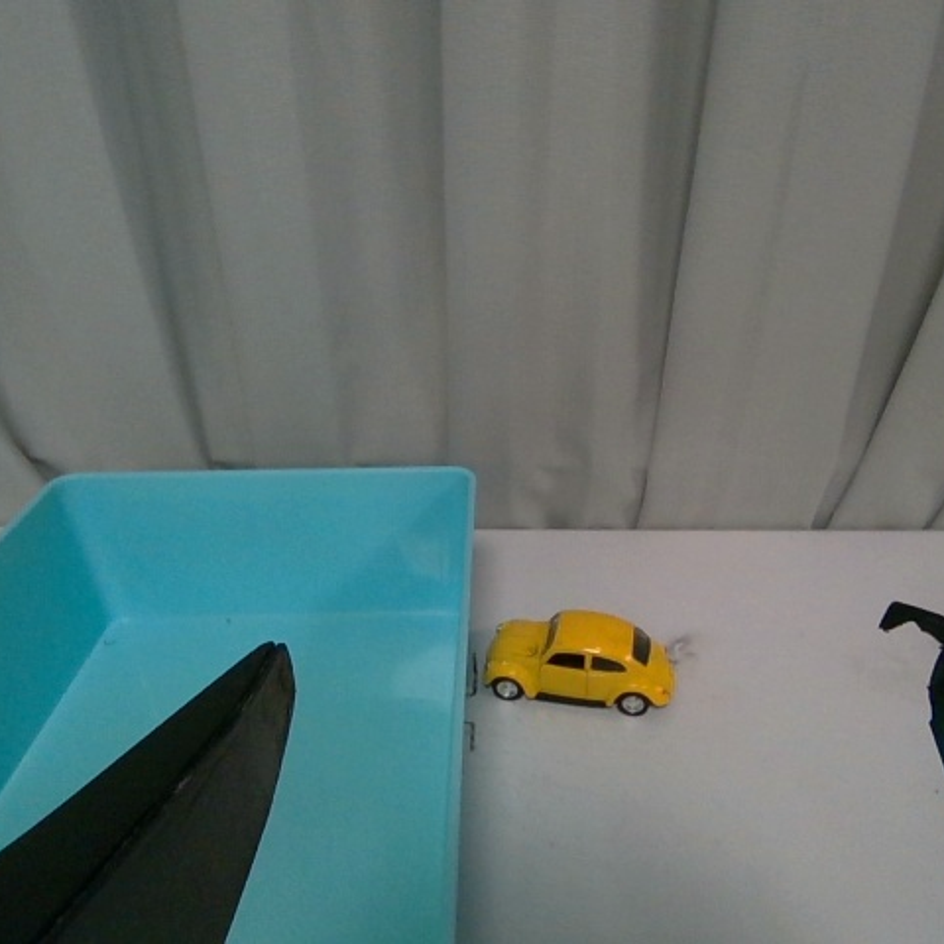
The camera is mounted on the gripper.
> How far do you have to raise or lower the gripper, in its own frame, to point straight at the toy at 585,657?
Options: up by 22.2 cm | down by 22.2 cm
down by 22.2 cm
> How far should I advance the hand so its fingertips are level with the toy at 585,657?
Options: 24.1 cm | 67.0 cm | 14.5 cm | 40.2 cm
24.1 cm
